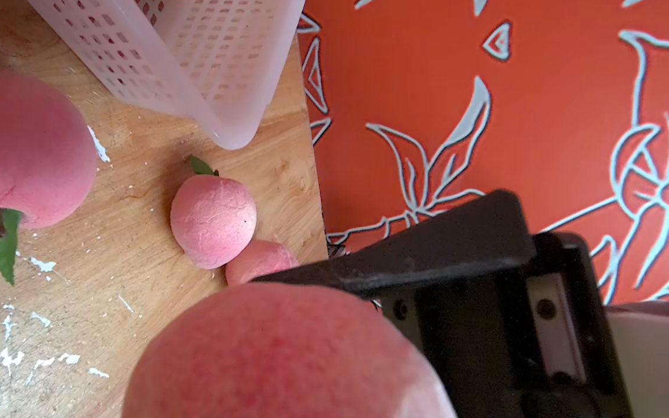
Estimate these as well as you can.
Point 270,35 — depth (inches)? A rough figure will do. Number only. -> 13
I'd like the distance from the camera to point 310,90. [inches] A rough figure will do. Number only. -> 27
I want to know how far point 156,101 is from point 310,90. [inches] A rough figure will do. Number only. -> 18
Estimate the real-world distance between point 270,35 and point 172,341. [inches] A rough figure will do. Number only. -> 11
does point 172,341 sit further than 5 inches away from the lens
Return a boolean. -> false
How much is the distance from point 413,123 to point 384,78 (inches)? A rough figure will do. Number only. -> 3
